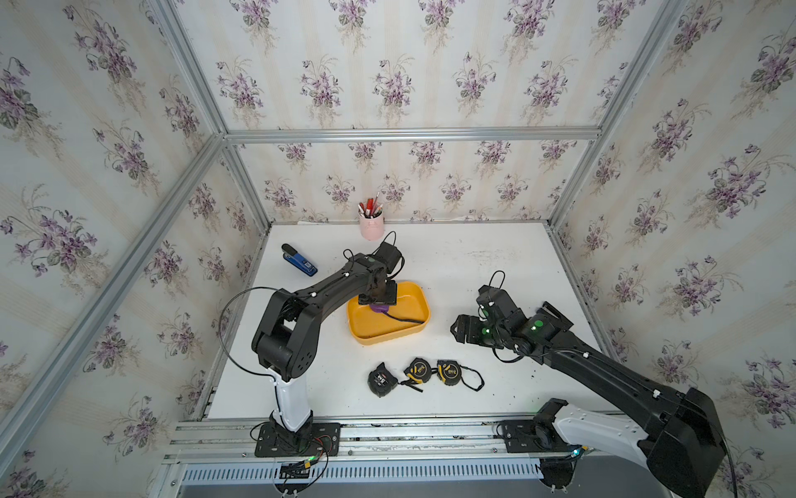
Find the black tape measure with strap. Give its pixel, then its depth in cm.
(381, 382), 80.0 cm
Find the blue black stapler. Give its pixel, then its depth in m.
(290, 255), 1.068 m
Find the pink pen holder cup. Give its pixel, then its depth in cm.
(372, 228), 112.1 cm
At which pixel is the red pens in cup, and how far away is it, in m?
(371, 210), 1.140 m
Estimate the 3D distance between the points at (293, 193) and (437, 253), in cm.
59.6
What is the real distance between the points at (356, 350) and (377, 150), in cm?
65.7
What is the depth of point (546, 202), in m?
1.216
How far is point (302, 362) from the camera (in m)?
0.505
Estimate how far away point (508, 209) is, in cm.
124.1
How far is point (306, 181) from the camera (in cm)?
111.9
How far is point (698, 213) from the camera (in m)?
0.695
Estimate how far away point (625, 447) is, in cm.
49.6
